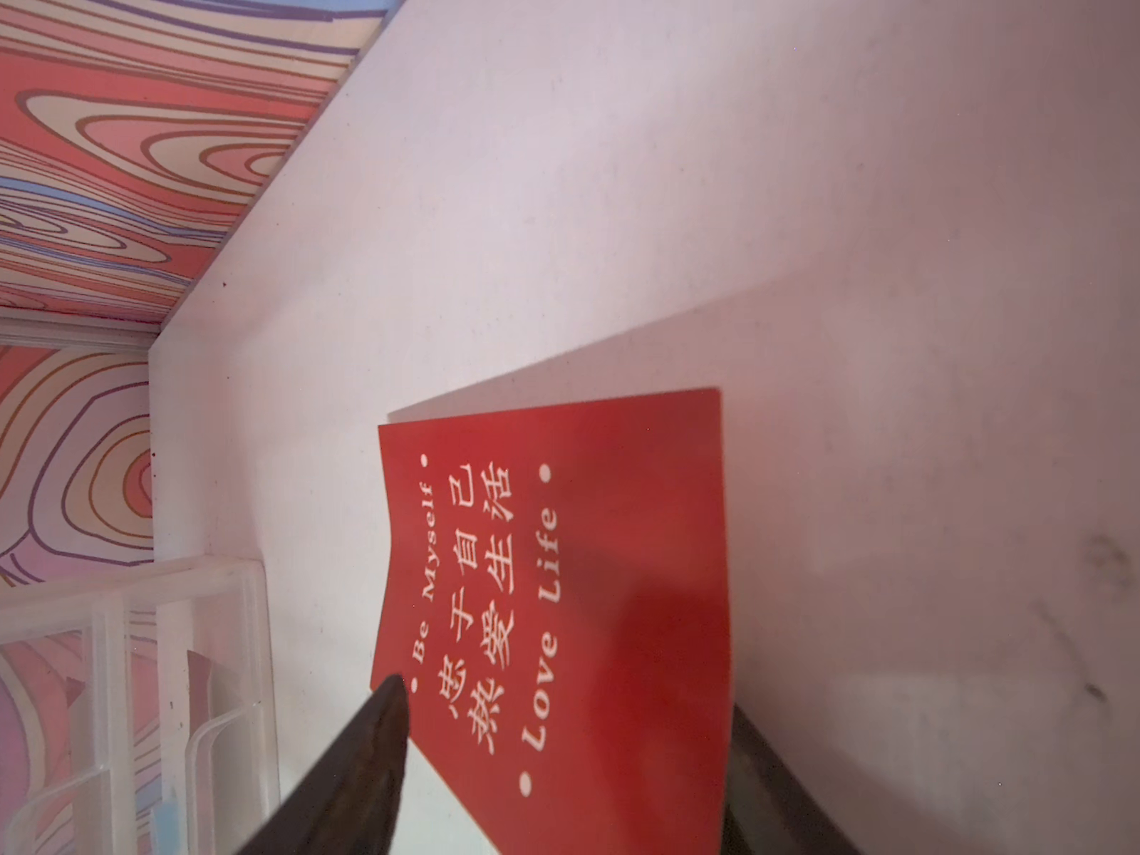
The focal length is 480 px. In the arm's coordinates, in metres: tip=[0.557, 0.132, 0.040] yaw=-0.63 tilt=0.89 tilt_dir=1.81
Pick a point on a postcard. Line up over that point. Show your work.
Postcard: pixel (556, 554)
Spot straight below the gripper: (556, 697)
Offset right in the picture ≈ -0.001 m
Offset up in the picture ≈ 0.027 m
Picture right, in the arm's axes = (cos(yaw), sin(yaw)) = (cos(-0.63), sin(-0.63)) = (0.808, -0.589)
Picture up, in the arm's axes = (-sin(yaw), cos(yaw)) = (0.589, 0.808)
Move = offset right × picture right + offset up × picture up = -0.001 × (0.808, -0.589) + 0.027 × (0.589, 0.808) = (0.015, 0.022) m
New position = tip + move = (0.557, 0.132) + (0.015, 0.022) = (0.572, 0.154) m
Distance to move = √(0.015² + 0.022²) = 0.027 m
Lined up before the move (within 0.02 m)? 0.027 ≥ 0.02, so no
